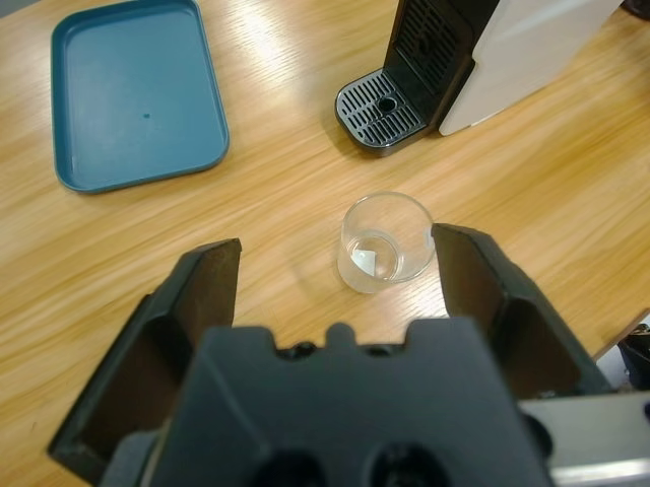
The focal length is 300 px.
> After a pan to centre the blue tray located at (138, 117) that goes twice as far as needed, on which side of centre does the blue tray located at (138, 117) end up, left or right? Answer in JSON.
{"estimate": "right"}
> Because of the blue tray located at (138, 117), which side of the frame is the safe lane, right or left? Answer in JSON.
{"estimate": "right"}
